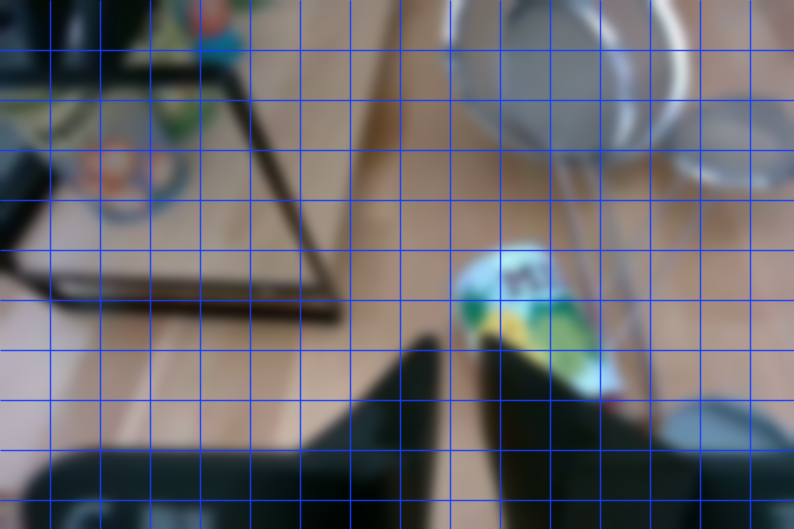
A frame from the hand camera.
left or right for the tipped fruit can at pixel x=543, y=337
right
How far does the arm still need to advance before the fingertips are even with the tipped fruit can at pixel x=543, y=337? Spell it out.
ten centimetres
